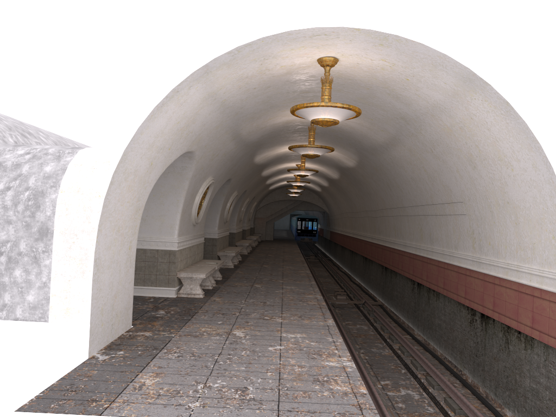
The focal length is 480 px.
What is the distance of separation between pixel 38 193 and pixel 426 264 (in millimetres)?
8330

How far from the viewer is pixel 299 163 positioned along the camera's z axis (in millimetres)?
19674

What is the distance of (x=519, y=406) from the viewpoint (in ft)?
22.7

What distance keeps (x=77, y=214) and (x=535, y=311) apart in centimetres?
666

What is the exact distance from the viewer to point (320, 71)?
739cm

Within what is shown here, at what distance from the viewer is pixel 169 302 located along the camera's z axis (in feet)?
30.8

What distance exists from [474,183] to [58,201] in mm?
6619

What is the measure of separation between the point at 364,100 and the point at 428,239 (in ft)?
13.6

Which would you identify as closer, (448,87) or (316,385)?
(316,385)

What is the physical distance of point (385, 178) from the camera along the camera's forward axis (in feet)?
44.2

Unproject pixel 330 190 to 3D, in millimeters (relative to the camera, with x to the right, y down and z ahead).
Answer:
(2845, -948, 25874)

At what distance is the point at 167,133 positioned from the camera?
22.0ft

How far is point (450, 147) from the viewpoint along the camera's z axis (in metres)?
8.00

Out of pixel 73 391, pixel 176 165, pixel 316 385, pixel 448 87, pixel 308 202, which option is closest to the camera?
pixel 73 391

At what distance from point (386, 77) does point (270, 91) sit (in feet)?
6.56

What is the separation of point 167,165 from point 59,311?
275 cm

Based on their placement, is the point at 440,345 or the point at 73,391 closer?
the point at 73,391

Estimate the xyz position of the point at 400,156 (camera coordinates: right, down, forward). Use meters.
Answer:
(2.73, -1.17, 10.72)

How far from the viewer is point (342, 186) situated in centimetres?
2119

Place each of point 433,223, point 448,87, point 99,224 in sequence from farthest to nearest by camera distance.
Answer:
point 433,223, point 448,87, point 99,224

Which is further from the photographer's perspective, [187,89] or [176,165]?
[176,165]

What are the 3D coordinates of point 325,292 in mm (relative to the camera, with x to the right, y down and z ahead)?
(1865, 3294, 18906)

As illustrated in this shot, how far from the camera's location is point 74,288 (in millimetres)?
7290
